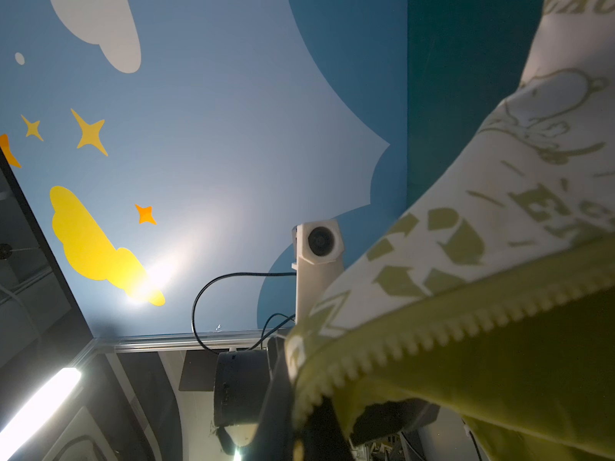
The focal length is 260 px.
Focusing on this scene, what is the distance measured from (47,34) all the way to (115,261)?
1.688ft

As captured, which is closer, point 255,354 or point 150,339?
point 255,354

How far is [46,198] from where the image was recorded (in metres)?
0.63

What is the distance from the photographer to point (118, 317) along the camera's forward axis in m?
0.78

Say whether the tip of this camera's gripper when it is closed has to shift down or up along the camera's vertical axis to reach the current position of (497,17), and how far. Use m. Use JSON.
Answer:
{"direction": "up", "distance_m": 0.216}

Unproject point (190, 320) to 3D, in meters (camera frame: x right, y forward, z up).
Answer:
(-0.354, 0.772, -0.249)

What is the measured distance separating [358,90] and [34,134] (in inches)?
29.94

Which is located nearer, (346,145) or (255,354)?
(255,354)

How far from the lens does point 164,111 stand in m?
0.54

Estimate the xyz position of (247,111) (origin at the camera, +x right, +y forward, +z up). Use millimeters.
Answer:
(-130, 533, 241)

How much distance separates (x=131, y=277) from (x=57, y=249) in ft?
0.71

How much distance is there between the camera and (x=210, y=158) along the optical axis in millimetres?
575

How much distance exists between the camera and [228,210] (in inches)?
24.66

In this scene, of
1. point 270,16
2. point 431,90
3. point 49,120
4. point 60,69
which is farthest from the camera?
point 49,120

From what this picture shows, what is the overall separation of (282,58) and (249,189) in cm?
26.9

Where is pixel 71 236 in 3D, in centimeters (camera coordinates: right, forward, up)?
(-65.1, 67.1, -1.4)

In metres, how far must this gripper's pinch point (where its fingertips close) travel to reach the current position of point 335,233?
0.11

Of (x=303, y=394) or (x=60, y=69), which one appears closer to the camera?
(x=303, y=394)

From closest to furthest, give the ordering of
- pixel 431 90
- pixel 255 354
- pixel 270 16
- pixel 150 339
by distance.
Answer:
pixel 255 354, pixel 431 90, pixel 270 16, pixel 150 339

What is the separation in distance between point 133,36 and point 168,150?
21.9 cm

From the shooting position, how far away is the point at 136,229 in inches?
25.81

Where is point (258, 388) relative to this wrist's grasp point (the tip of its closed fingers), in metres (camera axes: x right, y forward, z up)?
(-0.034, 0.122, -0.076)

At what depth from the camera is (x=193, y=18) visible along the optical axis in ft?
1.53

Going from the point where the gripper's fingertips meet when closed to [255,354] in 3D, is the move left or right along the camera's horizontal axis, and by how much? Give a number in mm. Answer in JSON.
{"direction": "left", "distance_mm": 39}

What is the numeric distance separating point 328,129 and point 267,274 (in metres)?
0.38

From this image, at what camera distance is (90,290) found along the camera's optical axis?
0.74 metres

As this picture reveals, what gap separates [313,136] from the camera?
552 millimetres
